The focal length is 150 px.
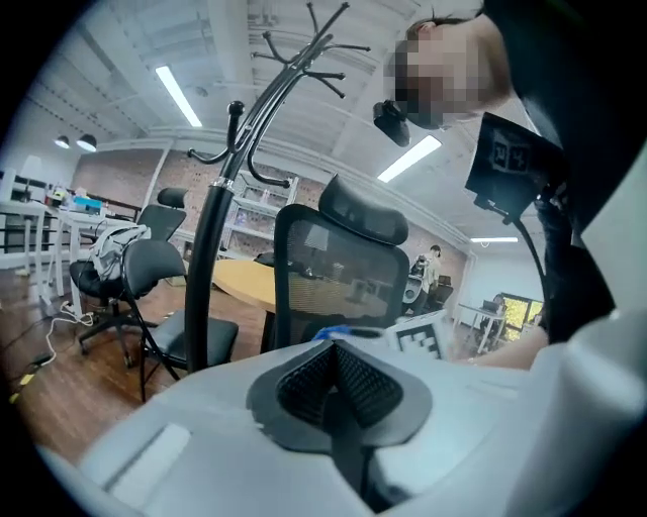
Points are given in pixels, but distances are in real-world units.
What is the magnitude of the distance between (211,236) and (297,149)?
8.802 ft

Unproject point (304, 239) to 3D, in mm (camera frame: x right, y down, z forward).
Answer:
(-57, -56, 373)

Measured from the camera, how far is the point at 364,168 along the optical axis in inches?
109.45

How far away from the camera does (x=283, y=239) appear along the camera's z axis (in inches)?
13.47

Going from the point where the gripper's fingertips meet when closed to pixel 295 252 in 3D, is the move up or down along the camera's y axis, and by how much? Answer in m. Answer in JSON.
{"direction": "up", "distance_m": 0.076}

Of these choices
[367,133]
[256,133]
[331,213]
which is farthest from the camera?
[367,133]

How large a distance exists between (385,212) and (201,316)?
1.940ft

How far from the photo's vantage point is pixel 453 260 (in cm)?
387.3

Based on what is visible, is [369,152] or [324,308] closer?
[324,308]

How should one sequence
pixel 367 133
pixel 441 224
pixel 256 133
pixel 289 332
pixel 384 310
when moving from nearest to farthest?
1. pixel 256 133
2. pixel 289 332
3. pixel 384 310
4. pixel 367 133
5. pixel 441 224

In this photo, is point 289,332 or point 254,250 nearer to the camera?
point 289,332

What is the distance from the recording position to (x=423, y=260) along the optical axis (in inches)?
86.02

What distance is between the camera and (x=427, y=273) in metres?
2.15

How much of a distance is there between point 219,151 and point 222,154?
3.39 m

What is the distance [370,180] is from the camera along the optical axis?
2.57m

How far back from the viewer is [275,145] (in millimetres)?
2170

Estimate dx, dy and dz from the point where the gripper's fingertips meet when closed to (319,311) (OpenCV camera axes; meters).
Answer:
(-0.029, 0.072, 0.270)

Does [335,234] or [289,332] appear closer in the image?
[289,332]

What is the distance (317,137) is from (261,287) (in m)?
2.87

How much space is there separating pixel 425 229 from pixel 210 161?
4.28 m

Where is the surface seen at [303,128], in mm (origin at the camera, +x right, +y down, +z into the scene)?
(-409, -2263, 2079)

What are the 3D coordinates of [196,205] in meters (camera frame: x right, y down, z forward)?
(-2.478, -1.081, 2.267)

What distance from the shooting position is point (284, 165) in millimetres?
2569

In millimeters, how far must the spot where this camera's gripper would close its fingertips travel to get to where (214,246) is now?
247

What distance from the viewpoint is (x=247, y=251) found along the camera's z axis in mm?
2596

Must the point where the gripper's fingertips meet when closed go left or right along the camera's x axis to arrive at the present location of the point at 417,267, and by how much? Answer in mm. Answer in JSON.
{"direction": "right", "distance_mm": 1407}

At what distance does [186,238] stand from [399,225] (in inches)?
110.34
